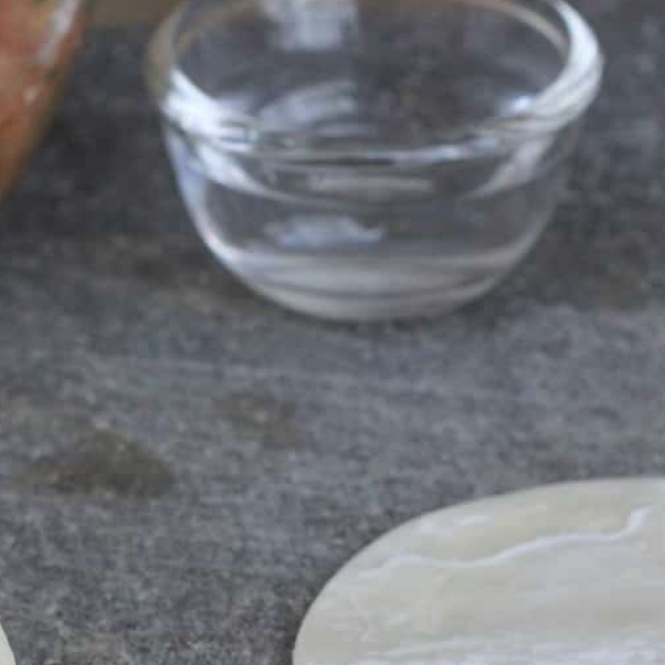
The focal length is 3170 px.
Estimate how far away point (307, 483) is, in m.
0.48
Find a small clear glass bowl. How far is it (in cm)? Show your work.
Position in the image: (370, 127)
Endpoints: (164, 131), (580, 121)
Apparent size = √((580 − 164)² + (131 − 121)²) = 416 px
True size ≈ 6.7 cm
Distance from the camera = focal length × true size / apparent size = 3170 × 6.7 / 416 = 51.1 cm
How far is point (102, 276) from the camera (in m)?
0.53
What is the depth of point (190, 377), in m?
0.50
